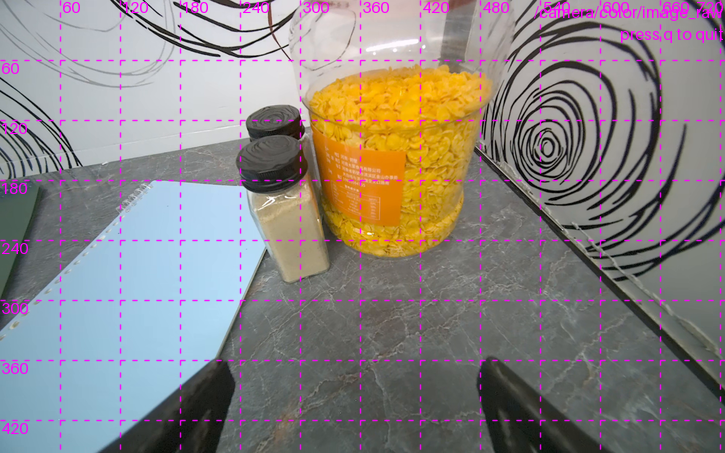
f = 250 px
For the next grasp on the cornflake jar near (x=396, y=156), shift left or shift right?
right

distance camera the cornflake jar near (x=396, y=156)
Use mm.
153 mm

